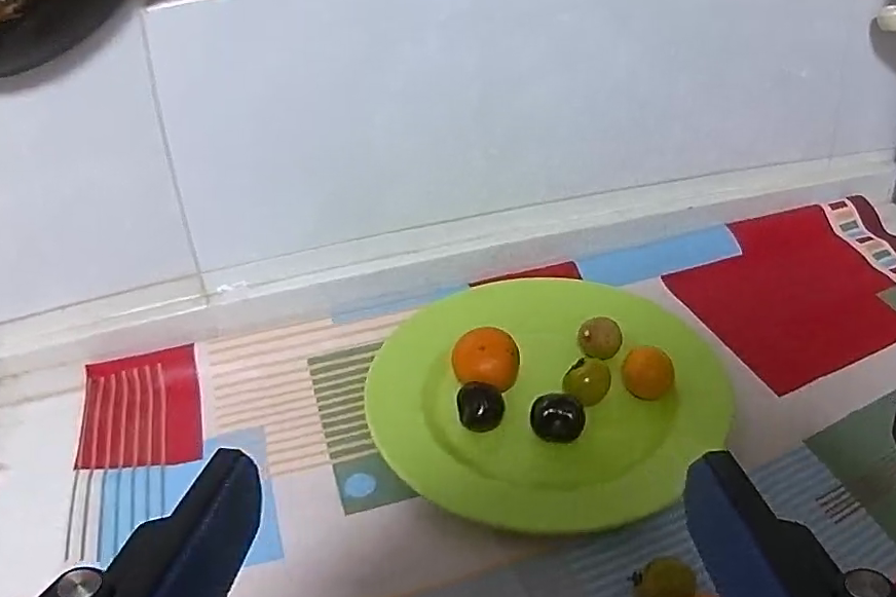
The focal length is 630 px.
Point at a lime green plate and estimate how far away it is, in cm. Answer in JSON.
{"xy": [620, 471], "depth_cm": 32.9}
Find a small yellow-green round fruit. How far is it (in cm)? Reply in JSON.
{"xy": [585, 382], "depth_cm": 36.3}
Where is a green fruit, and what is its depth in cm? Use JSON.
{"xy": [665, 582], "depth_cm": 25.3}
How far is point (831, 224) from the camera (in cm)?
54.7
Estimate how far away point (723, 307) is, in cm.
45.9
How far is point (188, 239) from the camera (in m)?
0.400
